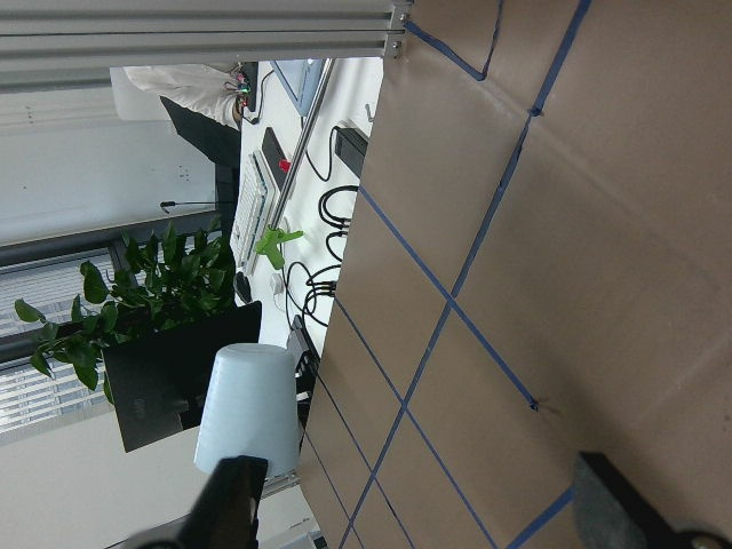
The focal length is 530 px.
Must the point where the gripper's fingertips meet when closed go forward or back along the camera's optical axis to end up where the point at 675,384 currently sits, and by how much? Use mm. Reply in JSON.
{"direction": "forward", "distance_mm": 258}

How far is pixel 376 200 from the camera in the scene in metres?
0.745

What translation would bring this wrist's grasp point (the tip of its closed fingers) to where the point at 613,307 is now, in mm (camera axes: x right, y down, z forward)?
(196, -30, 291)

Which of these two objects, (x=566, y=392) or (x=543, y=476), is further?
(x=543, y=476)

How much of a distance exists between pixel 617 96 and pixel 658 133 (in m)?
0.044

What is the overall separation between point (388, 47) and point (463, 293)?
11.50 inches

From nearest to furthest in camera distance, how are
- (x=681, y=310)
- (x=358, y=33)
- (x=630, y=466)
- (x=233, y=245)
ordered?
(x=681, y=310)
(x=630, y=466)
(x=358, y=33)
(x=233, y=245)

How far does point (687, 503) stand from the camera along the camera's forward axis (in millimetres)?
432

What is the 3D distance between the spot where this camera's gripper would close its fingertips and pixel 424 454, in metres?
0.670

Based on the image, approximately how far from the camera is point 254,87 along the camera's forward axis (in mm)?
1246

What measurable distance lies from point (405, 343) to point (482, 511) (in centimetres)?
24.2

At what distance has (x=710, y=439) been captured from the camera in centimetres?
40.3

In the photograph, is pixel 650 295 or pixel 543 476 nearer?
pixel 650 295

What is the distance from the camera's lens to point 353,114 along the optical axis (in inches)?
34.99

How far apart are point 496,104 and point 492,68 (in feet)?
0.112

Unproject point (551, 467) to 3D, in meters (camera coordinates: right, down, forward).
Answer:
(0.194, 0.204, 0.562)

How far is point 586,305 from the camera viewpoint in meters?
0.476

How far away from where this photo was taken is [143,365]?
1.061 meters

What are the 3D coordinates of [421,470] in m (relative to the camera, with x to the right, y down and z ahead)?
(0.081, 0.299, 0.811)

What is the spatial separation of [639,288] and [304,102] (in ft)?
2.356

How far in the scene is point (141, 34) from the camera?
0.464 m

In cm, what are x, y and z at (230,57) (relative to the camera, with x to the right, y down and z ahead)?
(-13.4, -21.1, 51.8)

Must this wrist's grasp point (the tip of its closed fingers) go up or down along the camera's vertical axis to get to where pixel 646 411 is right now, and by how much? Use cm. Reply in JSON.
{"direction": "down", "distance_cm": 5.7}

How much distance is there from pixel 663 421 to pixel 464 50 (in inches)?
15.20

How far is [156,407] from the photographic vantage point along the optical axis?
1200mm

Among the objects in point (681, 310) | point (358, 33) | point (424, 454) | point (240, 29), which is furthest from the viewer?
point (424, 454)

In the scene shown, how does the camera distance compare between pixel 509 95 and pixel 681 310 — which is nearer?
pixel 681 310
